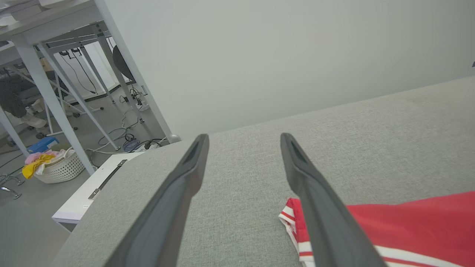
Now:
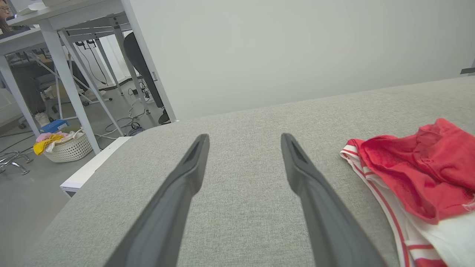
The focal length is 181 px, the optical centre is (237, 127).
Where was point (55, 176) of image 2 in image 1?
[49, 198]
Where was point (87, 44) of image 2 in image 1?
[71, 53]
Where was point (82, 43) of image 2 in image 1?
[67, 53]
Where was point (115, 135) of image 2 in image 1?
[109, 149]
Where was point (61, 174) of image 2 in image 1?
[55, 196]
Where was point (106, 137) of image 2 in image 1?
[99, 152]
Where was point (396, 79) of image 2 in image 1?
[407, 75]
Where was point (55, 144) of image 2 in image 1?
[45, 165]
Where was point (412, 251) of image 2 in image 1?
out of view
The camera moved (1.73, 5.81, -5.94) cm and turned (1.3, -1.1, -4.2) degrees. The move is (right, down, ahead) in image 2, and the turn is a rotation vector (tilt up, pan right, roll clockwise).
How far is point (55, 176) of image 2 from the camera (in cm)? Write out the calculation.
In image 1: (49, 198)
Lens distortion: too large to triangulate
Depth ≈ 109.1 cm
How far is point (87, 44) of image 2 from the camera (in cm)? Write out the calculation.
In image 1: (71, 53)
Lens distortion: too large to triangulate
Depth ≈ 198.4 cm
